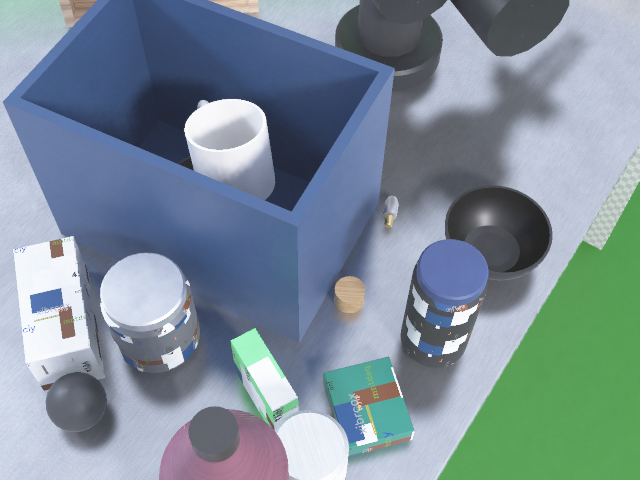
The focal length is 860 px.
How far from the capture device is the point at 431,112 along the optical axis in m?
1.064

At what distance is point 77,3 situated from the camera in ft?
3.748

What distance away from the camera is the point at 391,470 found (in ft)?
2.689

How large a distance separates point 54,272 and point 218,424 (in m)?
0.397

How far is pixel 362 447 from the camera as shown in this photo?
0.813 meters

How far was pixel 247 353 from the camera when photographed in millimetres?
803

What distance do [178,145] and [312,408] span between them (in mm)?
369

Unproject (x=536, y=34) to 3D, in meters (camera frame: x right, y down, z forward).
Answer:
(0.243, -0.230, 0.959)

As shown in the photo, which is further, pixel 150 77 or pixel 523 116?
pixel 523 116

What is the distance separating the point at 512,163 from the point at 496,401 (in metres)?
0.798

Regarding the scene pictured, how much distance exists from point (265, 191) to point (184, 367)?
19.8 centimetres

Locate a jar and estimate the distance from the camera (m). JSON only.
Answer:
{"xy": [150, 312], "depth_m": 0.790}

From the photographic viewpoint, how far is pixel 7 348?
88.4 centimetres

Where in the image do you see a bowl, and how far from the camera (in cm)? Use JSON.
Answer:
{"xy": [501, 229], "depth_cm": 96.5}

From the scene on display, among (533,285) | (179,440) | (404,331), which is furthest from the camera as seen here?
(533,285)

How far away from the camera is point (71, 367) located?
829mm

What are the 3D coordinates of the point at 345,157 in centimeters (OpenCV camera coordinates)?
(2.3, -7.4, 76.4)

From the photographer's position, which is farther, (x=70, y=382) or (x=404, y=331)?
(x=404, y=331)

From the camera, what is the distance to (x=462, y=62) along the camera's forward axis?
3.643ft
